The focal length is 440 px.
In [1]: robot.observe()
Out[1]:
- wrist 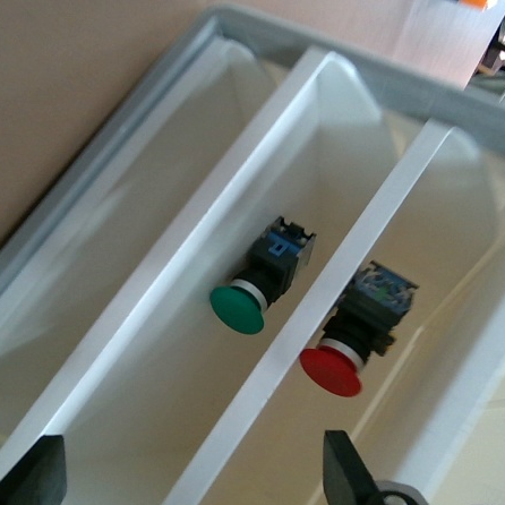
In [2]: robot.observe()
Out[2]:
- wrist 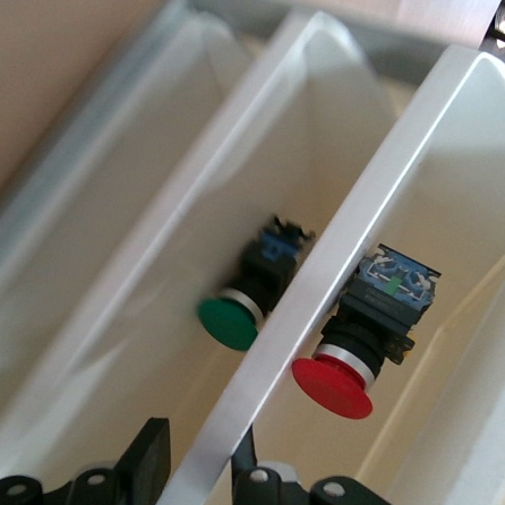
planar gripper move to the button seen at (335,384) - Right 2.0 inches, then up 0.9 inches
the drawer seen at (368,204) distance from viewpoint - 6.1 inches
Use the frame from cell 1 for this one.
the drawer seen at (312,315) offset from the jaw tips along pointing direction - 0.9 inches
